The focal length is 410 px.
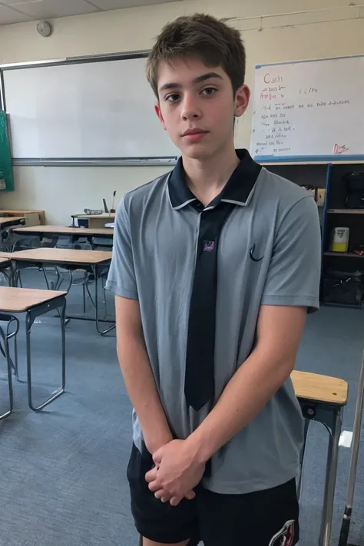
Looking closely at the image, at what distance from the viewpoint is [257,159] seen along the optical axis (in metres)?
4.82

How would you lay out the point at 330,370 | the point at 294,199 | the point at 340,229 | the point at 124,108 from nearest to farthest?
the point at 294,199 < the point at 330,370 < the point at 340,229 < the point at 124,108

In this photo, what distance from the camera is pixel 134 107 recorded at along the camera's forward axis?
5418mm

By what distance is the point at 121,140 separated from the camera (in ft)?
18.3

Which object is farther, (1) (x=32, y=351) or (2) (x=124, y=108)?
(2) (x=124, y=108)

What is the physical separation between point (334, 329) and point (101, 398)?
227 centimetres

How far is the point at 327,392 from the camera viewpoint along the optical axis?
1.23 metres

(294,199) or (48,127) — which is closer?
(294,199)

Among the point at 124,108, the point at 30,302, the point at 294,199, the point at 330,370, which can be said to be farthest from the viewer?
the point at 124,108

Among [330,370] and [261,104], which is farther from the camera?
[261,104]

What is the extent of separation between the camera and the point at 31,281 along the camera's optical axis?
529 centimetres

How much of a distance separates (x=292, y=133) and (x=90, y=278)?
2791 millimetres

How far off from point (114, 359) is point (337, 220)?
321 cm

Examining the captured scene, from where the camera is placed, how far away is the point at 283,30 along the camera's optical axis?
470 cm

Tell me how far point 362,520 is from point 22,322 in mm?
3102

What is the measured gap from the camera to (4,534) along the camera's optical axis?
5.01 ft

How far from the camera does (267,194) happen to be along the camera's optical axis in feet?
2.45

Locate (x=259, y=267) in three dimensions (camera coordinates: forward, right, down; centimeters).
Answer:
(73, 14, -1)

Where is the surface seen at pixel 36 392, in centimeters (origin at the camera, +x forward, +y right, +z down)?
(259, -92, 75)

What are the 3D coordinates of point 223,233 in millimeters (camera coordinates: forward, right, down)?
(748, 75, -73)

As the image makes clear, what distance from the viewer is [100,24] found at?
214 inches

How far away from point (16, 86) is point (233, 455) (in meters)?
6.60

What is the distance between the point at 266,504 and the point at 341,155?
443cm
